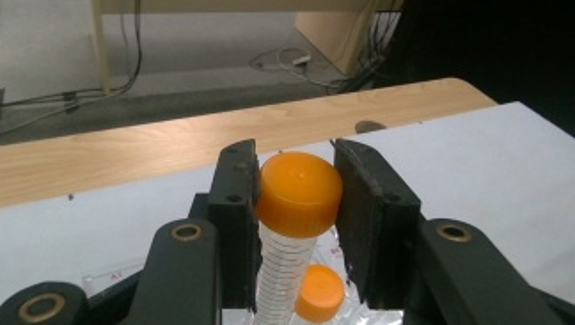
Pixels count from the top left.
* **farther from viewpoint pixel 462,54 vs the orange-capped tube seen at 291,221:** pixel 462,54
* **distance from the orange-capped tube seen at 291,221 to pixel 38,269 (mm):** 242
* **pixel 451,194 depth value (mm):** 403
